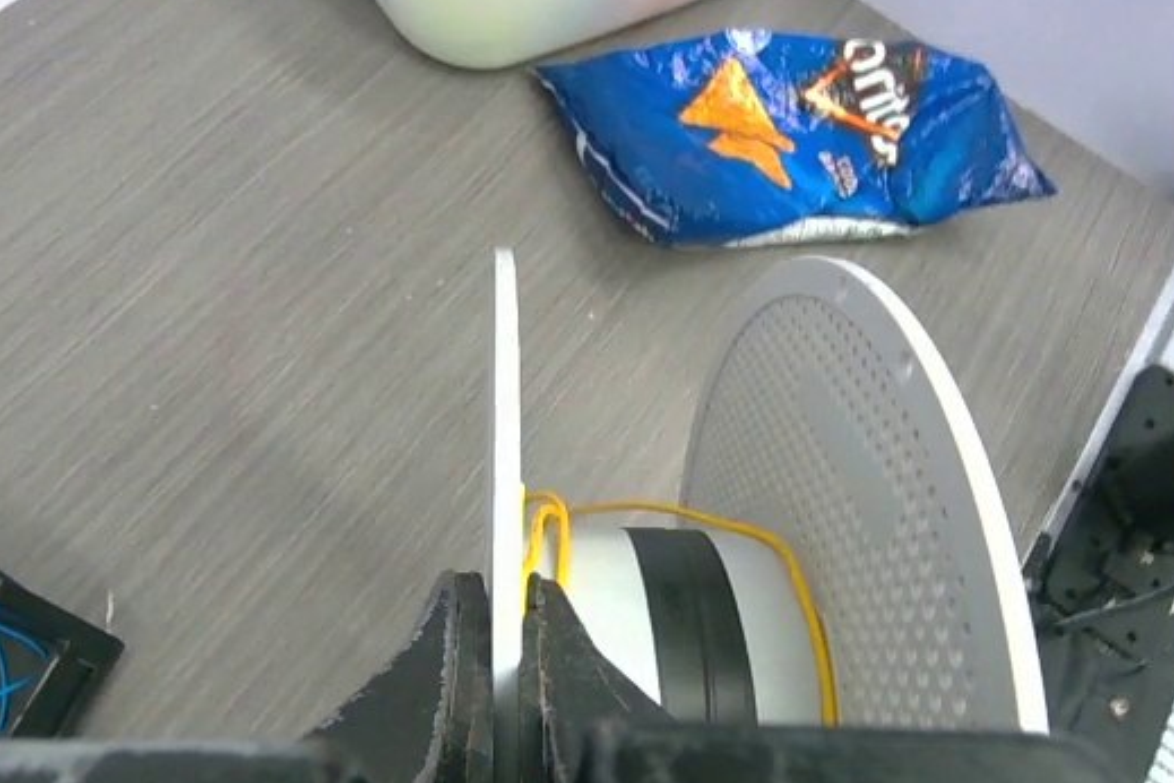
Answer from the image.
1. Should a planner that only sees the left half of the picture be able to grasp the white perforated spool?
no
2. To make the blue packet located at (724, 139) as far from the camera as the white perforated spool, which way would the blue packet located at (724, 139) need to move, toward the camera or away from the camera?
toward the camera
